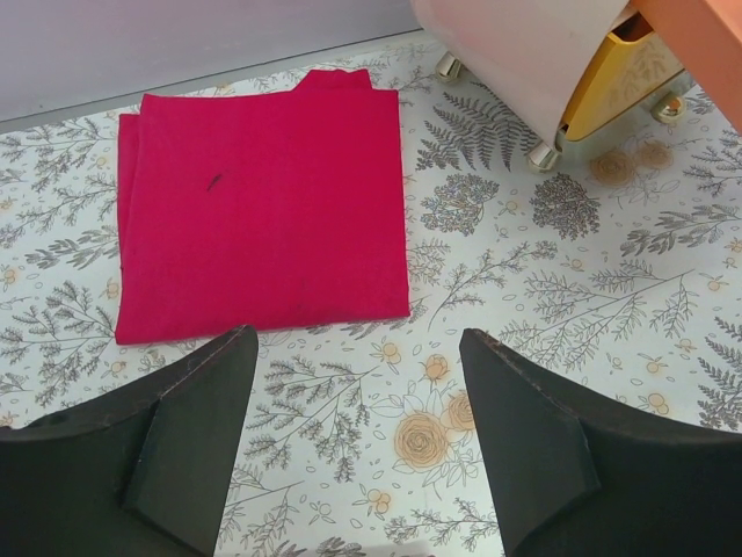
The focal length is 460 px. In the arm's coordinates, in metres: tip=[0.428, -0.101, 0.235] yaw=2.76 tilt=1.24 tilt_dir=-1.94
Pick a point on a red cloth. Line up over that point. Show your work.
Red cloth: at (261, 203)
Spot straight below the gripper: (370, 404)
Offset right in the image ≈ -0.092 m
Offset up in the image ≈ 0.163 m
Image right, in the arm's axes = (cos(yaw), sin(yaw)) = (cos(2.76), sin(2.76)) = (-0.928, 0.372)
Image up, in the arm's axes = (-sin(yaw), cos(yaw)) = (-0.372, -0.928)
Move = offset right × image right + offset up × image up = -0.092 × (-0.928, 0.372) + 0.163 × (-0.372, -0.928) = (0.025, -0.185) m
New position = tip + move = (0.428, -0.101) + (0.025, -0.185) = (0.453, -0.286) m
Length of the move = √(0.025² + (-0.185)²) = 0.187 m
Lined up already (within 0.02 m)? 0.187 ≥ 0.02, so no
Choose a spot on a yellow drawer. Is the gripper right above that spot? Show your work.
Yellow drawer: at (632, 63)
Spot straight below the gripper: (370, 404)
Offset right in the image ≈ 0.148 m
Offset up in the image ≈ 0.166 m
Image right, in the arm's axes = (cos(yaw), sin(yaw)) = (cos(2.76), sin(2.76)) = (-0.928, 0.372)
Image up, in the arm's axes = (-sin(yaw), cos(yaw)) = (-0.372, -0.928)
Move = offset right × image right + offset up × image up = 0.148 × (-0.928, 0.372) + 0.166 × (-0.372, -0.928) = (-0.199, -0.099) m
New position = tip + move = (0.428, -0.101) + (-0.199, -0.099) = (0.229, -0.200) m
Length of the move = √((-0.199)² + (-0.099)²) = 0.222 m
Lined up (within 0.02 m)? 0.222 ≥ 0.02, so no
